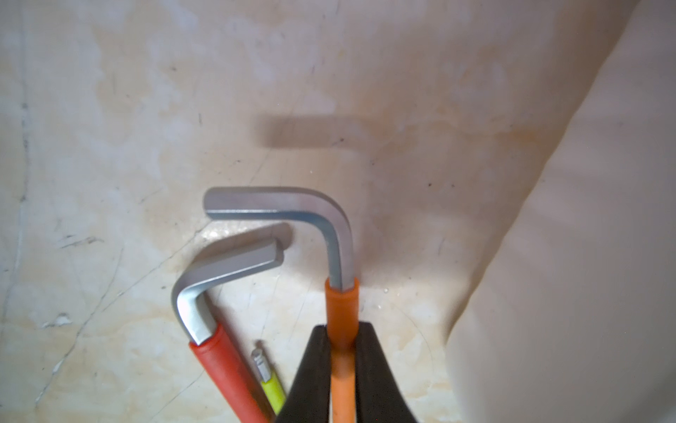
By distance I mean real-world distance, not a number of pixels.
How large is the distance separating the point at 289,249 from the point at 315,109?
0.054m

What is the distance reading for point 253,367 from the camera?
12.8 cm

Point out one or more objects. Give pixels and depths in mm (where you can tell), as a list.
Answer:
- red-sleeved hex key [219,362]: 109 mm
- white storage box [584,256]
- orange-sleeved hex key [342,304]: 78 mm
- thinner yellow-green hex key [273,390]: 129 mm
- desktop [146,110]: 80 mm

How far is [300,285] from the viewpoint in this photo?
0.111m

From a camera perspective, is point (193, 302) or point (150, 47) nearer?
point (150, 47)

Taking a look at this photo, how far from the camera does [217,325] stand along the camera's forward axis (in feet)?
0.366

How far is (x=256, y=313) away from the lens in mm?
116

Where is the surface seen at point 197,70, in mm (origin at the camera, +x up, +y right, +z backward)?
(42, -46, -77)

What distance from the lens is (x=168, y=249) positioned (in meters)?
0.099

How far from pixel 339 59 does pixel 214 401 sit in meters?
0.176

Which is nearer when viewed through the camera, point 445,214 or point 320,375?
point 320,375

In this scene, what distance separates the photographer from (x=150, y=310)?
0.110m

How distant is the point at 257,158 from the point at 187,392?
133 mm

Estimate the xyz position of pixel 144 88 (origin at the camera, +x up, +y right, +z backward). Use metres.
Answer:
(0.037, -0.064, -0.078)

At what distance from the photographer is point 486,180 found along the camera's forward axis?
0.096 meters

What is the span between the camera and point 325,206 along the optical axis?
2.80 inches

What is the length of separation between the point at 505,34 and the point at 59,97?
0.148 m

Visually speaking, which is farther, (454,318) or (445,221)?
(454,318)
